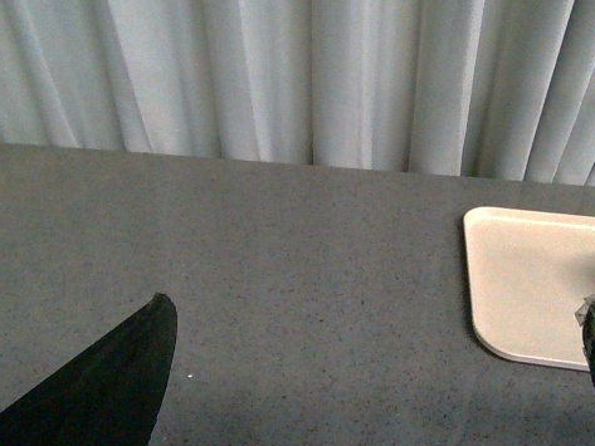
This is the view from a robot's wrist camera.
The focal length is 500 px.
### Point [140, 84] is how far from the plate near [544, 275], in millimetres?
The distance is about 517 millimetres.

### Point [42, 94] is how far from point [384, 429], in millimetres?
The distance is about 608 millimetres.

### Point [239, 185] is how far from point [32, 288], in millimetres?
The distance is about 261 millimetres.

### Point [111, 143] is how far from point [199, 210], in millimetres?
The distance is about 228 millimetres.

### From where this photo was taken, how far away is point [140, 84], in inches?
Roughly 25.1 inches.

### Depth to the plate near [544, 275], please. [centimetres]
It's roughly 47.4 centimetres from the lens.

